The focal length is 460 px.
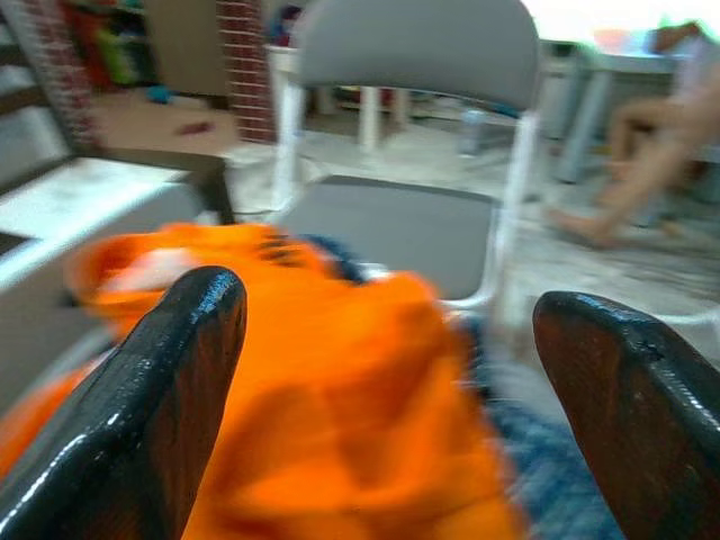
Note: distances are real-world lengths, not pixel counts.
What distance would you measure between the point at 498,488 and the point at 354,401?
6.2 centimetres

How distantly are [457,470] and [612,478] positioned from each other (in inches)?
3.31

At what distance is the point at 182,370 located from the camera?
6.7 cm

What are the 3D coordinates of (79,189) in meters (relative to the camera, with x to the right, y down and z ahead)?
(-0.534, -0.151, 0.856)

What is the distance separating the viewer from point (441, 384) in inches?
7.00

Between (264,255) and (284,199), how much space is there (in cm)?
60.1

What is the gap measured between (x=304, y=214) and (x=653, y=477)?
0.773 metres

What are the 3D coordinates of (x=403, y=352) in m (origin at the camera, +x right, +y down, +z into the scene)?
(0.016, 0.032, 0.172)

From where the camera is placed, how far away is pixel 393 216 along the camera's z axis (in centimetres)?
81.3

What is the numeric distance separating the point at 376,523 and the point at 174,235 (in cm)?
21.9

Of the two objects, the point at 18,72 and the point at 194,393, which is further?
the point at 18,72

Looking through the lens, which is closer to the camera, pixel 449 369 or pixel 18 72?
pixel 449 369

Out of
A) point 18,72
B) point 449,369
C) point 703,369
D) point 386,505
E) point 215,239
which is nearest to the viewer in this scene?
point 703,369

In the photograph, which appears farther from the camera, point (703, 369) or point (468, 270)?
point (468, 270)

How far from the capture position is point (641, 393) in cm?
6.7

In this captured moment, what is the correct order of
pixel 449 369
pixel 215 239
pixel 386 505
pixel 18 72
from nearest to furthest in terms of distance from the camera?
pixel 386 505
pixel 449 369
pixel 215 239
pixel 18 72

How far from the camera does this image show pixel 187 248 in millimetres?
260

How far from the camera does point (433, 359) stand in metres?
0.184

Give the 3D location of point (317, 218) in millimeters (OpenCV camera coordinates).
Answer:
(-78, -90, 805)

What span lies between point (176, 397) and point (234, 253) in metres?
0.206

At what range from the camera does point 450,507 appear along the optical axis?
14.5 centimetres

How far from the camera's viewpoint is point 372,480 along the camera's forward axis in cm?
14.3

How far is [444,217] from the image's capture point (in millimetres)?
816
